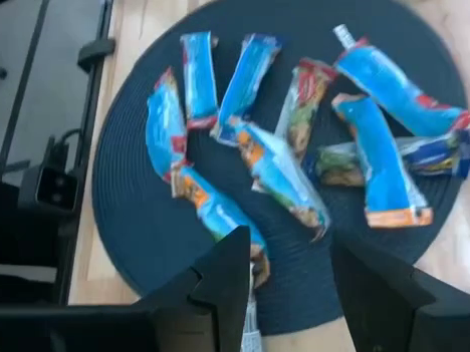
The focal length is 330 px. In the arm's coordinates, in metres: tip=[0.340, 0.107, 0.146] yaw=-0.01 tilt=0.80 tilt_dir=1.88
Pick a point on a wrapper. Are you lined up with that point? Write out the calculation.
Wrapper: pixel (396, 209)
Spot straight below the gripper: (338, 282)
Gap right in the picture ≈ 0.045 m
Gap up in the picture ≈ 0.040 m
Picture right, in the arm's axes = (cos(yaw), sin(yaw)) = (cos(-0.01), sin(-0.01)) = (1.000, -0.010)
Picture up, in the arm's axes = (-sin(yaw), cos(yaw)) = (0.010, 1.000)
Move = gap right × picture right + gap up × picture up = 0.045 × (1.000, -0.010) + 0.040 × (0.010, 1.000) = (0.045, 0.040) m
Target = tip + move = (0.340, 0.107) + (0.045, 0.040) = (0.385, 0.147) m
Length of the move = √(0.045² + 0.040²) = 0.060 m
Lined up (within 0.02 m)? 0.060 ≥ 0.02, so no
